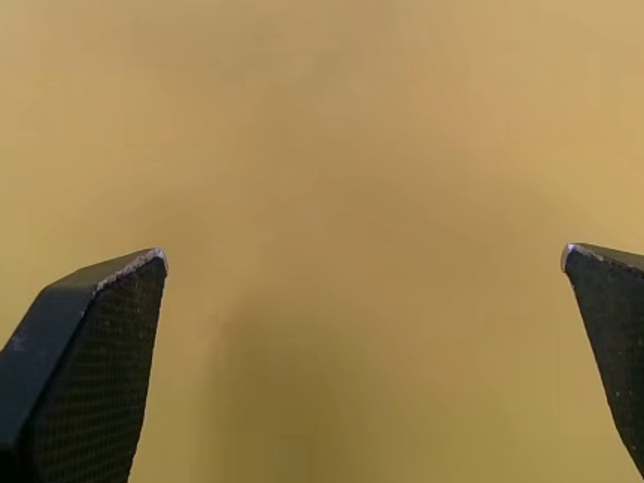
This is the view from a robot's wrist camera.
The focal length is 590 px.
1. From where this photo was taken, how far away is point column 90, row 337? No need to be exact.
0.07 m
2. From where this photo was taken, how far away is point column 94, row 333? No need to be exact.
0.07 m
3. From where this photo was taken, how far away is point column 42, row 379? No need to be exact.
0.06 m
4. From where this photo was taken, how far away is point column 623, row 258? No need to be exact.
0.09 m
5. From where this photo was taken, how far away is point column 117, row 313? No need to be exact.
0.08 m
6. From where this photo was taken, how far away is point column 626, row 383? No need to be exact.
0.08 m
